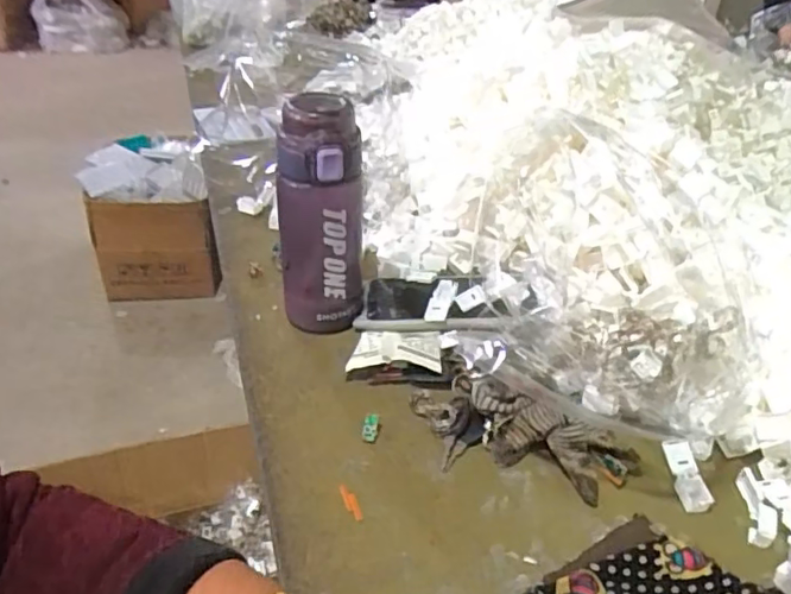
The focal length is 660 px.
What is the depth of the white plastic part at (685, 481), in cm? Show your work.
Edges: (670, 441), (702, 512)
Real span ≈ 5.9 cm
Span in the image = √((702 − 670)² + (512 − 441)²) = 78 px
Depth = focal length × real span ÷ span in the image = 660 × 5.9 ÷ 78 = 49.9 cm
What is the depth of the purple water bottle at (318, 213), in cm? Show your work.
Edges: (320, 92), (318, 334)
Real span ≈ 20.5 cm
Span in the image = √((320 − 318)² + (334 − 92)²) = 242 px
Depth = focal length × real span ÷ span in the image = 660 × 20.5 ÷ 242 = 55.9 cm
